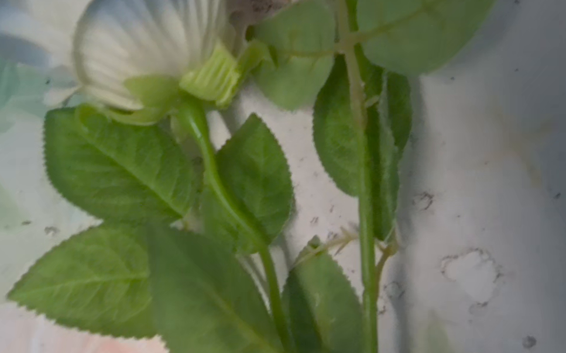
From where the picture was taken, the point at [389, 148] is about 4.7 inches away.
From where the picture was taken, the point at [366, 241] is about 4.9 inches away.
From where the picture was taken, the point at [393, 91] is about 5.1 inches away.
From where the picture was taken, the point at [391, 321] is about 5.5 inches away.
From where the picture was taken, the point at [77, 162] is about 5.6 inches away.
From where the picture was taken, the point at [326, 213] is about 6.0 inches away.
